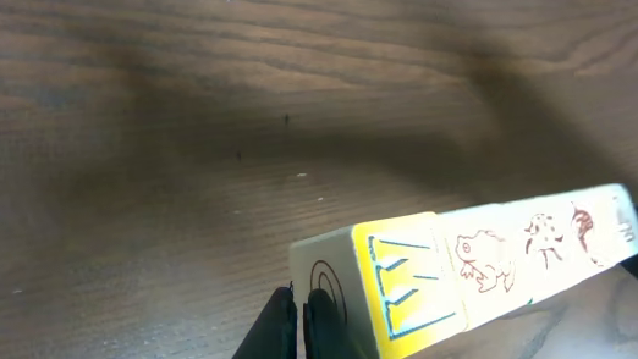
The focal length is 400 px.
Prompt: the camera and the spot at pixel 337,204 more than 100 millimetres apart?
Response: Yes.

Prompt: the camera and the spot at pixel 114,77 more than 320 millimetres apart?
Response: No.

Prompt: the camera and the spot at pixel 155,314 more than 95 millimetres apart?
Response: Yes.

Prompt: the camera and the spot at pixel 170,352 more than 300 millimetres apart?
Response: No.

